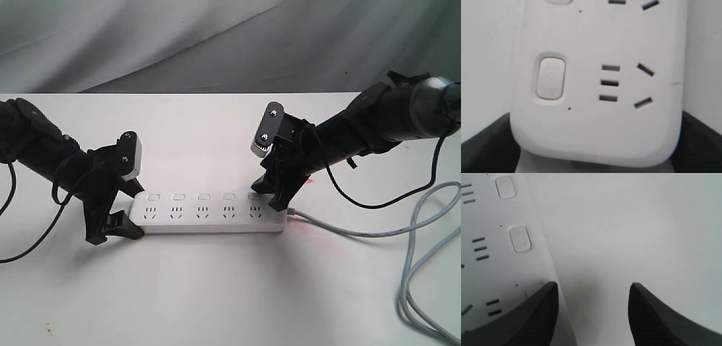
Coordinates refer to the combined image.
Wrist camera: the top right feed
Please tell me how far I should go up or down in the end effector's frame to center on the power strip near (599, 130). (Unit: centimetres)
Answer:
up 1.8cm
